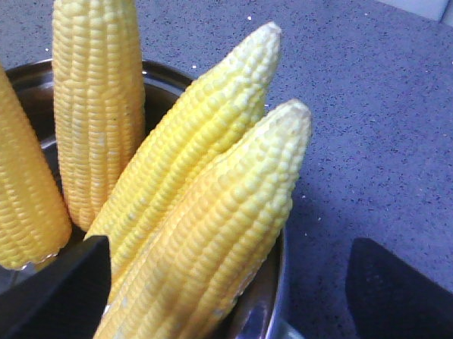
Operator: Which gripper side, right or left, should face away from the corn for a sideways push, as the camera sees it?
Robot: right
Operator: If we cropped this photo down to only its left half, would the corn still be in it?
Robot: yes
